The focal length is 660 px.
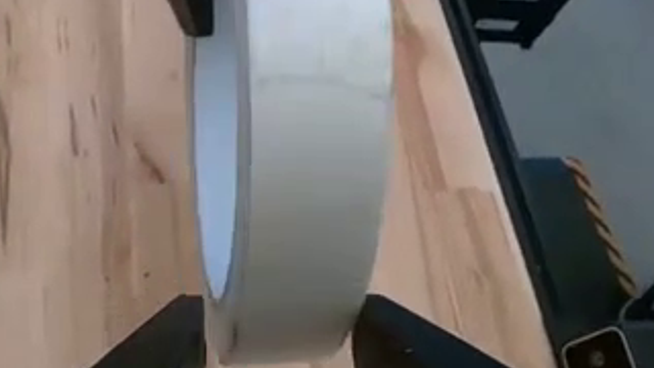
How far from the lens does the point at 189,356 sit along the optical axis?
0.081 metres

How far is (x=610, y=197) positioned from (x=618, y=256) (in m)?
0.151

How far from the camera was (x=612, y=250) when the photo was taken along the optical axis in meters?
1.558

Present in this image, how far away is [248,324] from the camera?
9.5 centimetres

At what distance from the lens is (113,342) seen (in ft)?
1.025

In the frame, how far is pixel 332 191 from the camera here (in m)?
0.086

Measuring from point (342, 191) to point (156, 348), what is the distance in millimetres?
31

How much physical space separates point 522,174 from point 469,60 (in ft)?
0.308

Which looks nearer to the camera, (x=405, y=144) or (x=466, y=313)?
(x=466, y=313)

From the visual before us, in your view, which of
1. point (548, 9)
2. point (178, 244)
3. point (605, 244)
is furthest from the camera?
point (605, 244)

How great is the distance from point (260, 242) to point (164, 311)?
0.068 feet

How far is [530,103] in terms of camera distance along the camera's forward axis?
67.61 inches

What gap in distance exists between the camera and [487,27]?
73.6cm

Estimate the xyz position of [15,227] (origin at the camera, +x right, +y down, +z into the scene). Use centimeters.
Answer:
(-16.3, 2.3, 32.6)

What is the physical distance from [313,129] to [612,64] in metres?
1.957

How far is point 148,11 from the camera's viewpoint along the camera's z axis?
425 millimetres

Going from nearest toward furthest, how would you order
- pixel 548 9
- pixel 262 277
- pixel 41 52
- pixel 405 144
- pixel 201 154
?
pixel 262 277 → pixel 201 154 → pixel 41 52 → pixel 405 144 → pixel 548 9

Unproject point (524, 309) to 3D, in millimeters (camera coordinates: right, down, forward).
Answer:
(109, 71, 392)

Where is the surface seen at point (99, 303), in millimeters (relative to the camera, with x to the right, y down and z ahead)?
(-115, 60, 320)

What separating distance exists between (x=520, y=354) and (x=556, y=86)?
4.945ft

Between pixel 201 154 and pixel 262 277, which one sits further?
pixel 201 154

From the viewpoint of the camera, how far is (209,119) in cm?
16.6

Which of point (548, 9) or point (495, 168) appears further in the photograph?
point (548, 9)
